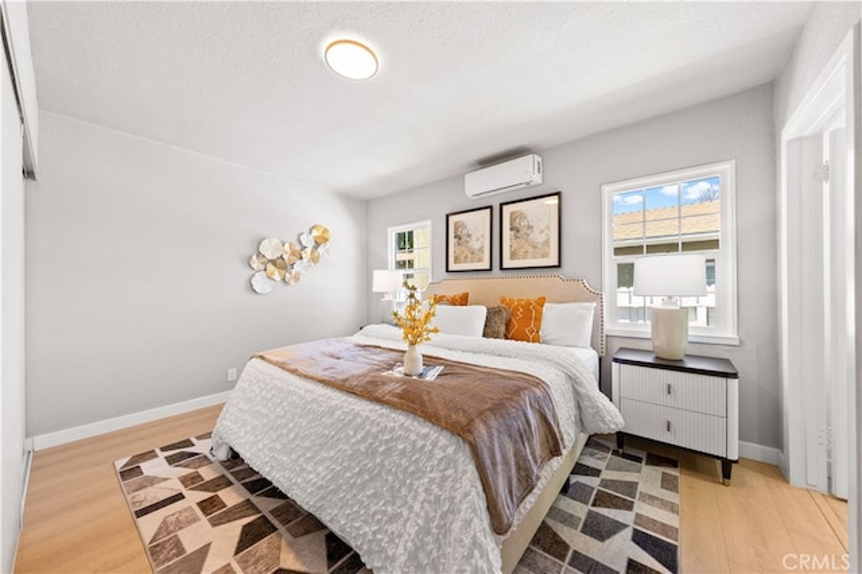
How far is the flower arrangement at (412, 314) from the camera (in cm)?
177.8
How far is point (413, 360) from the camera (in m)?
1.786
